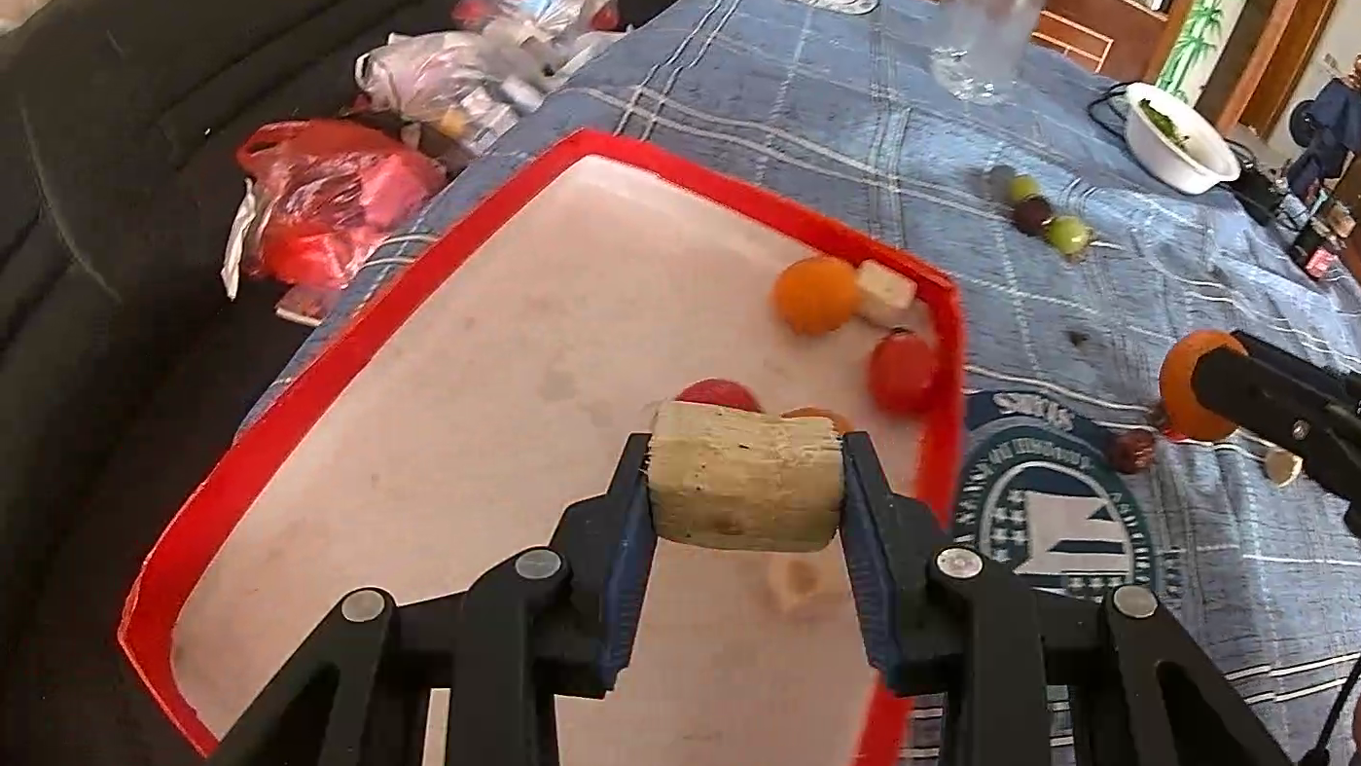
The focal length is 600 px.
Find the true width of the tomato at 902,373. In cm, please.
~2.6 centimeters
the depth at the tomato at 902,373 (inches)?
~8.8 inches
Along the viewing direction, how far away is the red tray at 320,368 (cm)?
~15.5 centimeters
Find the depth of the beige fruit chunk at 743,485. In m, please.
~0.102 meters
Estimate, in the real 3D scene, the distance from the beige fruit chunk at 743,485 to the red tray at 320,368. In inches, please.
~5.7 inches
